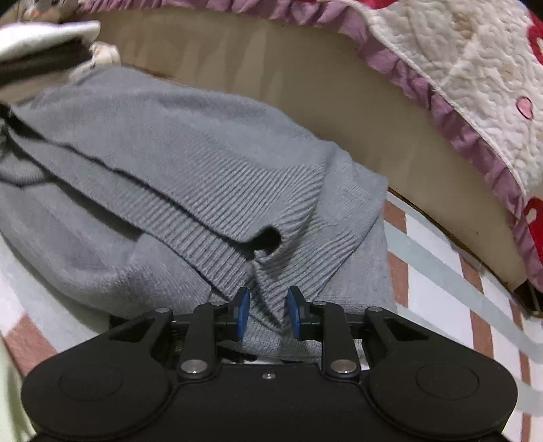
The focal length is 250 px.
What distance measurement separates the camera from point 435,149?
1.039 feet

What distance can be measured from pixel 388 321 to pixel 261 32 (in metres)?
0.453

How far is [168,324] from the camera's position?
8.3cm

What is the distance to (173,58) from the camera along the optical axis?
412mm

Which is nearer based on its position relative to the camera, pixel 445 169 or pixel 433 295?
pixel 433 295

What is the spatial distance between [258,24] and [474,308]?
0.582 metres

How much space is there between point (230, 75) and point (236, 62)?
1.13 inches

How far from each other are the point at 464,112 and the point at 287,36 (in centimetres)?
29.8

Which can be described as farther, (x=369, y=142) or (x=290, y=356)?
(x=369, y=142)

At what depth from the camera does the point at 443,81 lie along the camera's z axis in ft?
0.803

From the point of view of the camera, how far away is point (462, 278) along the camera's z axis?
0.323 metres

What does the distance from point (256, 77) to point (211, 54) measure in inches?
4.32

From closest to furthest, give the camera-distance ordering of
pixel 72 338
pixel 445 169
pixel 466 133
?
pixel 72 338
pixel 466 133
pixel 445 169

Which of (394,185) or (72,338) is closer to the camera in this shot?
(72,338)

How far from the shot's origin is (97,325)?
12.8 centimetres

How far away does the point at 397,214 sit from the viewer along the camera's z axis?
0.364m

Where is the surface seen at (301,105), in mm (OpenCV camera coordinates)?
(62, -224, 382)

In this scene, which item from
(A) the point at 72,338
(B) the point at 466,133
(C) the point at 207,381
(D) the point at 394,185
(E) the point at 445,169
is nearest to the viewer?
(C) the point at 207,381

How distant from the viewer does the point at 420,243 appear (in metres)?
0.334

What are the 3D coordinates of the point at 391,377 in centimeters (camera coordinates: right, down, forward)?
(3.1, 3.4, 5.0)

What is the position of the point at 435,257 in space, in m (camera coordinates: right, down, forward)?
(0.266, 0.029, 0.328)

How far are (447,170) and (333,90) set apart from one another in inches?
9.00

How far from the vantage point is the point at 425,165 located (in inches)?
13.54
